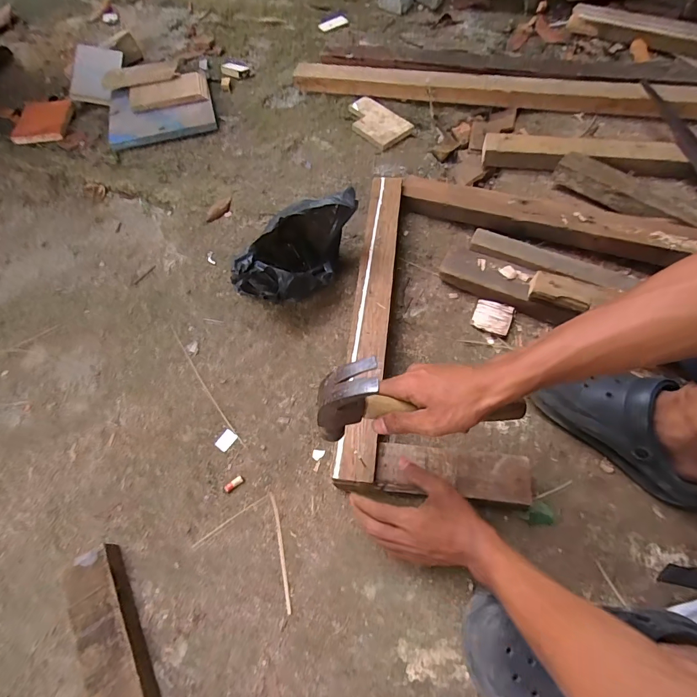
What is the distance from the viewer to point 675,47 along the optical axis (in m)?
0.987

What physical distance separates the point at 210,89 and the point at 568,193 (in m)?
0.887

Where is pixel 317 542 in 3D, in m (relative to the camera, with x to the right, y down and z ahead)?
(-0.041, 0.262, 0.522)

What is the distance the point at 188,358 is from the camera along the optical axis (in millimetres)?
653

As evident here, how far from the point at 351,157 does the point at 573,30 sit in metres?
0.775

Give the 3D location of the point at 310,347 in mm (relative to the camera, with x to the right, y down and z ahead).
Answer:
(-64, -1, 653)

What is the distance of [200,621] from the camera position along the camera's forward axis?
19.12 inches

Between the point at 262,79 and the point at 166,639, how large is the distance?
46.55 inches

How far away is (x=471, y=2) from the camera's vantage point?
113.6 cm

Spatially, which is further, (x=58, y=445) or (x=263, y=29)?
(x=263, y=29)

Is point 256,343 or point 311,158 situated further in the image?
point 311,158

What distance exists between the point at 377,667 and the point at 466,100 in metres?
1.100

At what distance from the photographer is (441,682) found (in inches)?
17.54

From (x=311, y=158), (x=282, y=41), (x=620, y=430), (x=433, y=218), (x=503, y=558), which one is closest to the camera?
(x=503, y=558)

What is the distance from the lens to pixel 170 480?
566mm

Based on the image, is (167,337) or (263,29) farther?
(263,29)

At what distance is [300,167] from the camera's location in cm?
84.7

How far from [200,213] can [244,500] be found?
56.4 cm

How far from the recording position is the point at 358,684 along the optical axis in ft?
1.469

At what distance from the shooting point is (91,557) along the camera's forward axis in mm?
484

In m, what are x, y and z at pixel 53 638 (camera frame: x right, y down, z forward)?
(-0.368, 0.362, 0.482)

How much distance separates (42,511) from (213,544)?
256 millimetres

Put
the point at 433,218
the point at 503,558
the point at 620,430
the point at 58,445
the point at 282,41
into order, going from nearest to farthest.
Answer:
the point at 503,558 < the point at 620,430 < the point at 58,445 < the point at 433,218 < the point at 282,41
